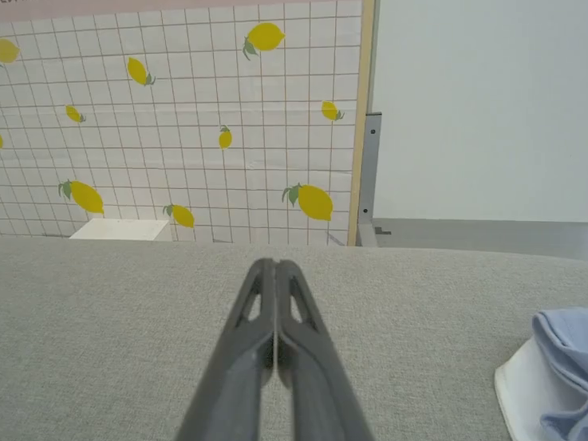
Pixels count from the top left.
### Give the depth of pixel (278, 14) relative to the camera.
A) 623.1 centimeters
B) 311.8 centimeters
C) 156.0 centimeters
D) 78.1 centimeters
D

### Which is at less depth: pixel (500, 155) or pixel (513, 407)?
A) pixel (513, 407)
B) pixel (500, 155)
A

### Given pixel (209, 64) and pixel (526, 218), return the one closer to the camera.
A) pixel (526, 218)
B) pixel (209, 64)
B

### From this vantage point, how far off is pixel (515, 159)?
A) 150.1 centimeters
B) 215.2 centimeters
C) 104.7 centimeters
C

### Tell me if pixel (133, 291) is nearer to the camera than 70 centimeters.
A) No
B) Yes
B

